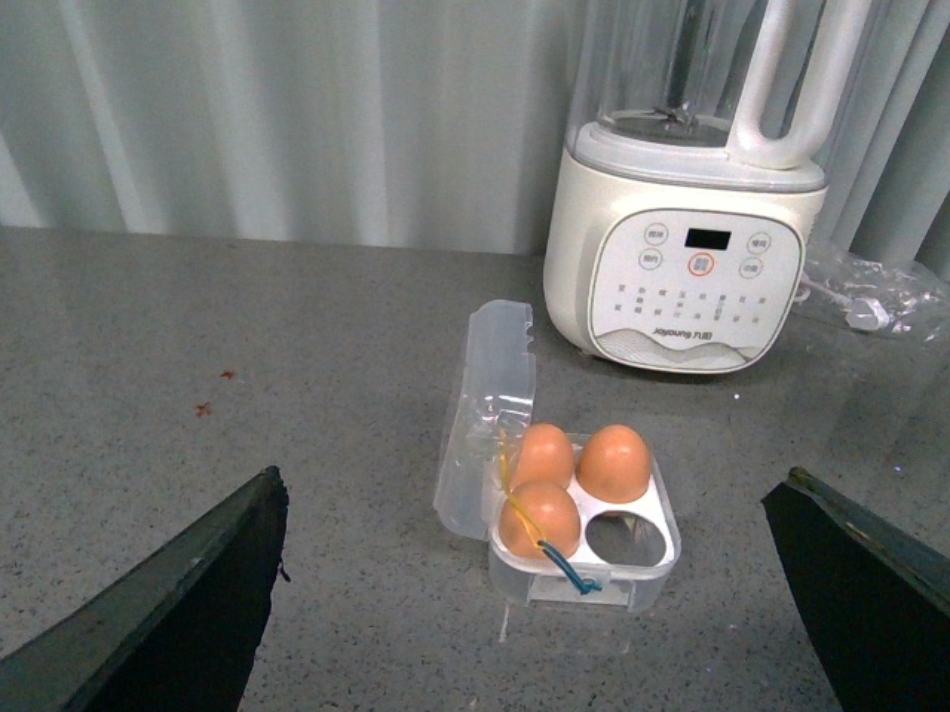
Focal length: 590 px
Question: What's the horizontal offset of the box at (639, 556) from the tool tip in this view? Reply in plain English.
Answer: Maybe 7.7 cm right.

Question: Project the fingertip-to-box at (639, 556) vector onto the approach axis: how long is it? Reply in plain English.
Answer: 13.9 cm ahead.

Question: In the tool frame, what's the up-or-down component of the offset to the box at (639, 556) from the tool axis? Reply in plain English.
Answer: Jog 17.2 cm down.

